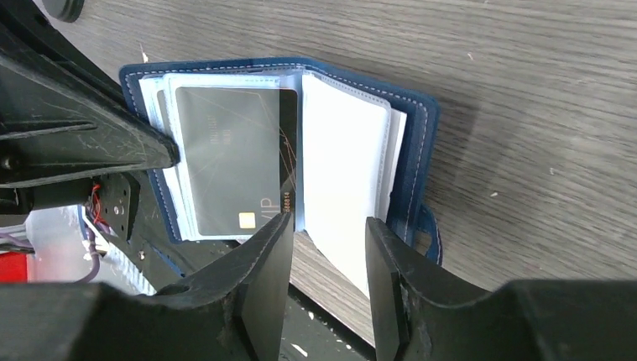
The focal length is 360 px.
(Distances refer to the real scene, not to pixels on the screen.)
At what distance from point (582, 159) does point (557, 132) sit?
1.3 centimetres

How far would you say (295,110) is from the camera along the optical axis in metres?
0.17

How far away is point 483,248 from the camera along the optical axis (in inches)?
6.13

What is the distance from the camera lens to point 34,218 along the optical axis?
24.03 inches

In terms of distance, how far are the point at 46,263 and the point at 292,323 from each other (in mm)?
560

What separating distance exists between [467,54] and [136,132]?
0.491 feet

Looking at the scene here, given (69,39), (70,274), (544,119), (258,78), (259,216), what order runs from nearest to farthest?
(544,119) → (258,78) → (259,216) → (69,39) → (70,274)

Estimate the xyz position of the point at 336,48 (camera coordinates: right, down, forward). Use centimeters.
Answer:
(1.0, -7.1, 19.4)

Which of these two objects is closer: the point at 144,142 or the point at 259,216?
the point at 144,142

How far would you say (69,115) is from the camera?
16.4 cm

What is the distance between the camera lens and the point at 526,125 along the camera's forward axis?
0.14m

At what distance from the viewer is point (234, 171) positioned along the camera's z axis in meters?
0.18

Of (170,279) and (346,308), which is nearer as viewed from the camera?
(346,308)

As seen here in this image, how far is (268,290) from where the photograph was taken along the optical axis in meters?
0.10

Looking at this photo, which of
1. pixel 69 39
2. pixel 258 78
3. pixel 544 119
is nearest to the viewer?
pixel 544 119

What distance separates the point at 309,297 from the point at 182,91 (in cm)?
14.3

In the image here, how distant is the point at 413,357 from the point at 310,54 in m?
0.18

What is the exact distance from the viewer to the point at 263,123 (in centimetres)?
17.1

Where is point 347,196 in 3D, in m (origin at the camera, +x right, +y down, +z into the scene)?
(0.013, 0.007, 0.160)

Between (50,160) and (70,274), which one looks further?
(70,274)

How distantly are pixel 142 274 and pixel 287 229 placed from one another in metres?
0.29

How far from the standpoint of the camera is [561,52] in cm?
13.0

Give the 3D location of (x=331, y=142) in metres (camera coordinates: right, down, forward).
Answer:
(0.006, -0.017, 0.160)
